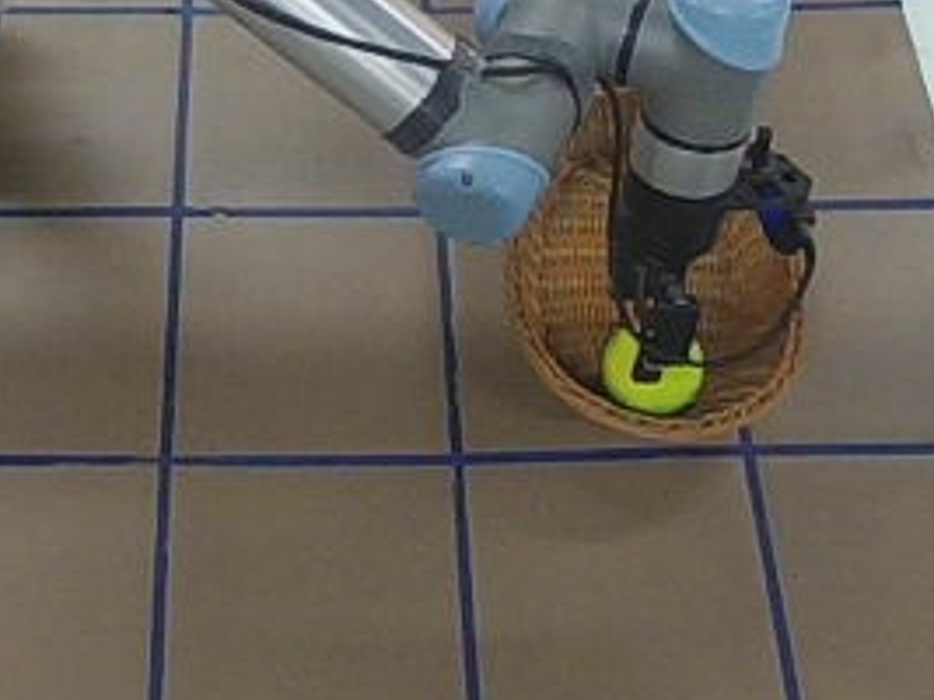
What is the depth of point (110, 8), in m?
1.304
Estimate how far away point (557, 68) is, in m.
0.827
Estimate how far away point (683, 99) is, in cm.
82.7
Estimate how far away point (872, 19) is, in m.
1.289
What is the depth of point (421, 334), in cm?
112.0
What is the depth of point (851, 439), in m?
1.067
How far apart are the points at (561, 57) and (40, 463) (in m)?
0.536
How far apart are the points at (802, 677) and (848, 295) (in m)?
0.344
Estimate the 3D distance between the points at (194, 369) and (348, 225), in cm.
19.8
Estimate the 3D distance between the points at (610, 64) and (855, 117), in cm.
50.6
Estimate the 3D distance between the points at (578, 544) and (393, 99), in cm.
43.7
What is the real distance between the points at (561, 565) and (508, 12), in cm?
43.9
